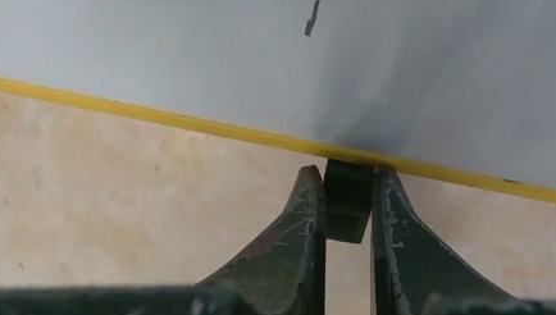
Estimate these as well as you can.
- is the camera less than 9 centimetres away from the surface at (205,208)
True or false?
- False.
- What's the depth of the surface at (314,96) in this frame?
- 15.0 centimetres.
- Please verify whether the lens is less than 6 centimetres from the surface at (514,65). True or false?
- False.
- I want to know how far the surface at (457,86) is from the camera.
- 13.6 centimetres.
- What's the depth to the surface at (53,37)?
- 15.3 centimetres.
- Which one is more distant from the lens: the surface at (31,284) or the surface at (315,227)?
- The surface at (31,284).
